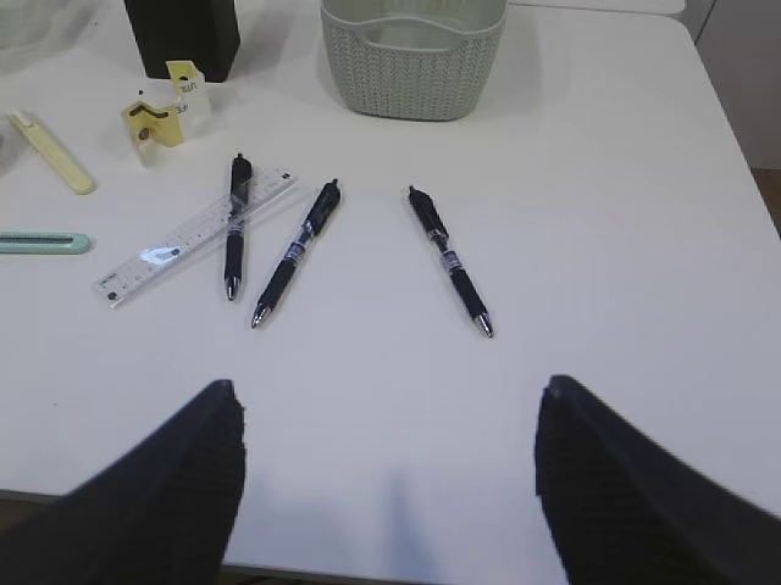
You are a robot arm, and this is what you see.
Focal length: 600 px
Tell me whether the jaws would still fall short of the ruler seen at (x=128, y=279) once pushed 20cm along their axis.
a. Yes b. No
a.
Compared with the jaws, is the ruler seen at (x=128, y=279) on the left or the right?
a. left b. right
a.
